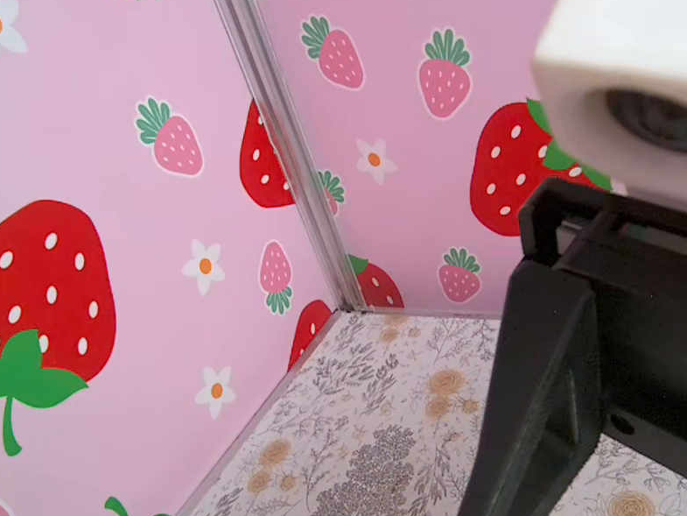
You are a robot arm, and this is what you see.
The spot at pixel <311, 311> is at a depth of 92 centimeters.
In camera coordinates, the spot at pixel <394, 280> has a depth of 92 centimeters.
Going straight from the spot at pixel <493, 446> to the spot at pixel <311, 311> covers 80 centimeters.
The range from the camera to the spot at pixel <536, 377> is 13 centimeters.
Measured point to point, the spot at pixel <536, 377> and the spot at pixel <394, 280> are 80 centimeters apart.
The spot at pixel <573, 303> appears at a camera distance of 13 centimeters.
